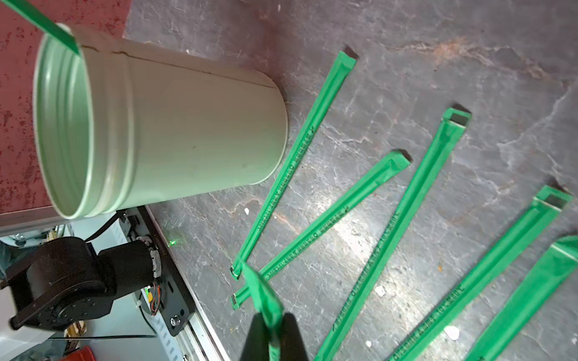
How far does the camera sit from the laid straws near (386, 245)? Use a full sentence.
From the lens, the laid straws near (386, 245) is about 21.5 centimeters away.
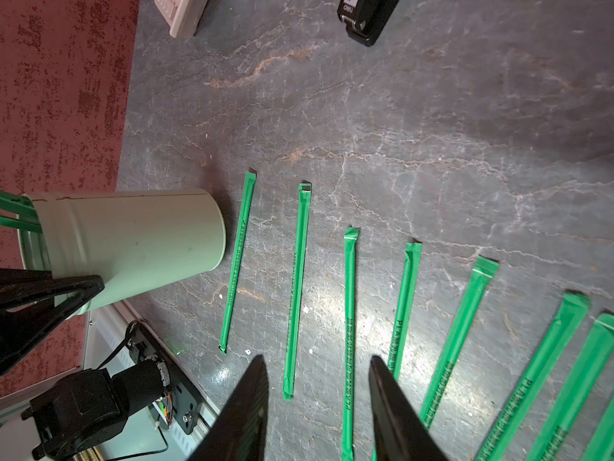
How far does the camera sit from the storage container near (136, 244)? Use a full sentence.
From the lens, the storage container near (136, 244) is about 25.3 centimeters away.
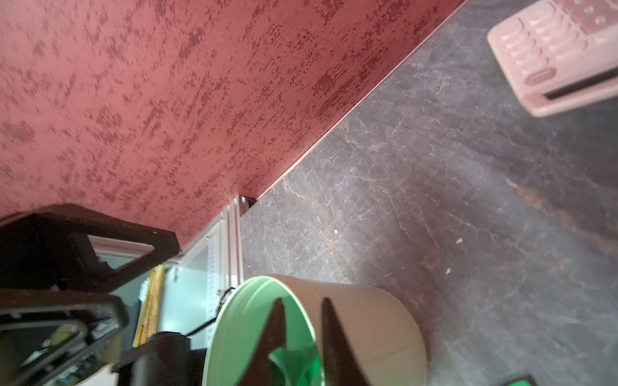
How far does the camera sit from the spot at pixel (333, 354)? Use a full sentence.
From the lens, the spot at pixel (333, 354) is about 6.6 centimeters away.
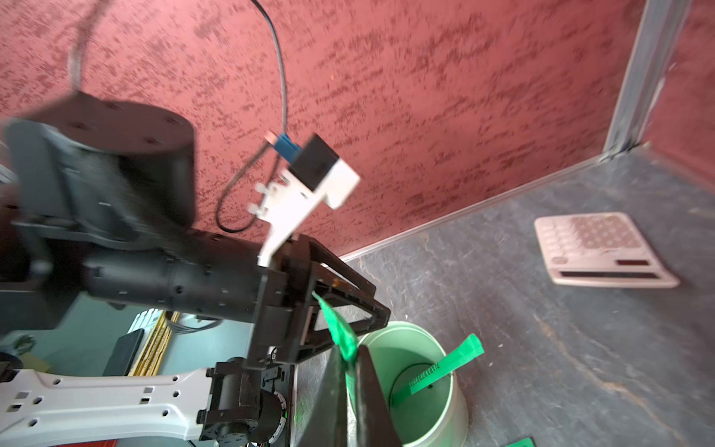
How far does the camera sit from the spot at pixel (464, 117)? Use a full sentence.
From the lens, the spot at pixel (464, 117) is about 45.3 centimeters away.
